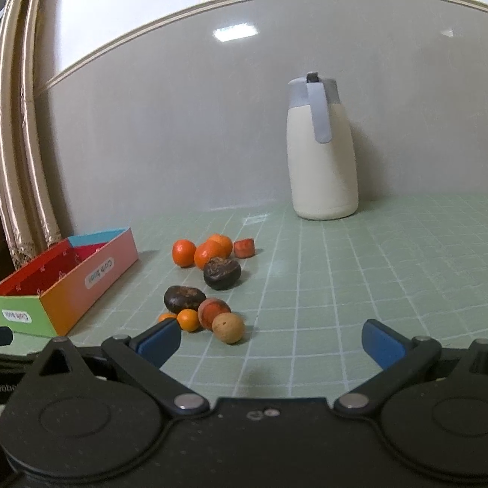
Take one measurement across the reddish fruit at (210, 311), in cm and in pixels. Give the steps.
Real span ≈ 2.8 cm
Endpoints: (199, 322), (223, 301)
Span in pixels = √((223 - 199)² + (322 - 301)²) = 32 px
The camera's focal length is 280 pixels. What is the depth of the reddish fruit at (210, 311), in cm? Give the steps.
Distance from the camera = focal length · real span / span in pixels = 280 · 2.8 / 32 = 24.5 cm
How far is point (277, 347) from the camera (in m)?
0.216
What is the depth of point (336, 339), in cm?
21.3
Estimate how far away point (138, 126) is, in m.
0.604
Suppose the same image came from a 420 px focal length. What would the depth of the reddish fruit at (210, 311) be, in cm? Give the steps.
Distance from the camera = focal length · real span / span in pixels = 420 · 2.8 / 32 = 36.8 cm
